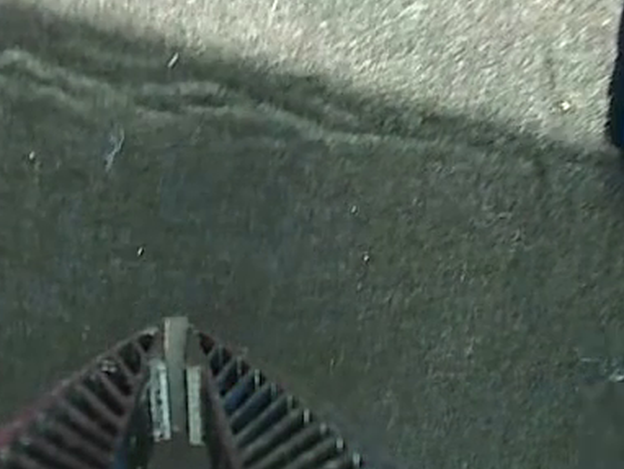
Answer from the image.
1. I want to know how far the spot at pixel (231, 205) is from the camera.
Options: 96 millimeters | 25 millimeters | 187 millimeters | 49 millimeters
187 millimeters
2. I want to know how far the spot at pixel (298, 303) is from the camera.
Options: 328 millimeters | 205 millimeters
205 millimeters
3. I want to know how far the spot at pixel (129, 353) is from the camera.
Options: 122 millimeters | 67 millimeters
122 millimeters
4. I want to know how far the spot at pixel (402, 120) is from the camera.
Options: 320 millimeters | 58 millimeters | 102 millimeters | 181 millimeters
181 millimeters
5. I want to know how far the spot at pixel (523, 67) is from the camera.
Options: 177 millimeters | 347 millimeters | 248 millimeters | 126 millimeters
177 millimeters
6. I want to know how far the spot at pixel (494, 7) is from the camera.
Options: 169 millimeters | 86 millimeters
169 millimeters
